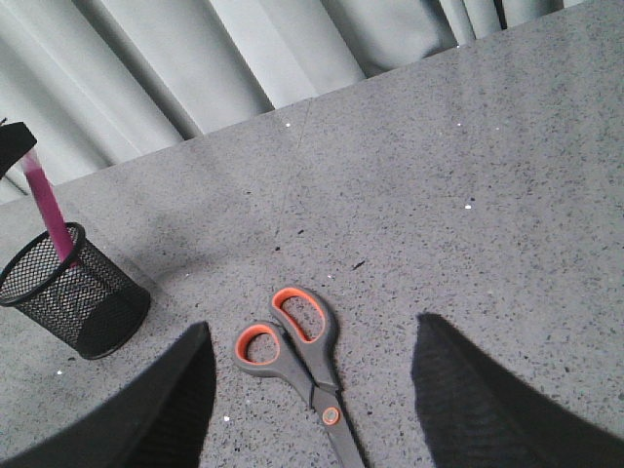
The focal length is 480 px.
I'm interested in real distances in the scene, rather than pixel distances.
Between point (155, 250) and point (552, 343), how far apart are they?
403 mm

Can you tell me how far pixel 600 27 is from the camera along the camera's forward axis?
447mm

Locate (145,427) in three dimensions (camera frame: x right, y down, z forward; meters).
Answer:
(-0.025, 0.030, 0.071)

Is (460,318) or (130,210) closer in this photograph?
(460,318)

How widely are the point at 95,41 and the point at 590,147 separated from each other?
1.897 feet

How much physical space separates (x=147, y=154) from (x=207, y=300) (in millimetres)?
375

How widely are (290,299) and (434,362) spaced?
0.290 m

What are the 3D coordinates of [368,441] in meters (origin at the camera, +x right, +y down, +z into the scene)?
(0.030, 0.125, 0.277)

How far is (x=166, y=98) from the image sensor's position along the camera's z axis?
680 millimetres

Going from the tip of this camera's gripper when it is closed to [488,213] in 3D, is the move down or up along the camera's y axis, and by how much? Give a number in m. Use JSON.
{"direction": "up", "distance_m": 0.040}

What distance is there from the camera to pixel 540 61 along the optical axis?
1.479ft

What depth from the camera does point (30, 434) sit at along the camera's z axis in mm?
407

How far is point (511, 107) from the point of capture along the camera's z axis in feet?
1.392

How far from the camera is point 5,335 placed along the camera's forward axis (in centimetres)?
53.9

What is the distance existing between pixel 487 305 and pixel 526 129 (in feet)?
0.569

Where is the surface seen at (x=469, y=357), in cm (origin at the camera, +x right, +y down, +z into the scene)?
(2.9, 2.5, 9.0)

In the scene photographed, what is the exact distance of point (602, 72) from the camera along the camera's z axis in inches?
15.84

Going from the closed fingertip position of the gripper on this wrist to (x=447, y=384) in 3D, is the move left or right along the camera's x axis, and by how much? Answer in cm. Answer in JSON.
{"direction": "right", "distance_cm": 2.4}

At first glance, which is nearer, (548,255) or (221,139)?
(548,255)

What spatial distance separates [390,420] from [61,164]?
692 millimetres

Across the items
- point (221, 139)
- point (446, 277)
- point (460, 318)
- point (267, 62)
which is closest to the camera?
point (460, 318)

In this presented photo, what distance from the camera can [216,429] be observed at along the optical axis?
0.329 metres

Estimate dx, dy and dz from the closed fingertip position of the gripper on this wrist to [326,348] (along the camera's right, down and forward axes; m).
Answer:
(0.006, 0.053, 0.208)

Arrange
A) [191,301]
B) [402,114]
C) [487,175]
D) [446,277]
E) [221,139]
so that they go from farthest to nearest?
[221,139] → [402,114] → [191,301] → [487,175] → [446,277]

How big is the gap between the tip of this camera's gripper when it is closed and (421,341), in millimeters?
26

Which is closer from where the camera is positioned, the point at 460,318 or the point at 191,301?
the point at 460,318

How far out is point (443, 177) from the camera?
401mm
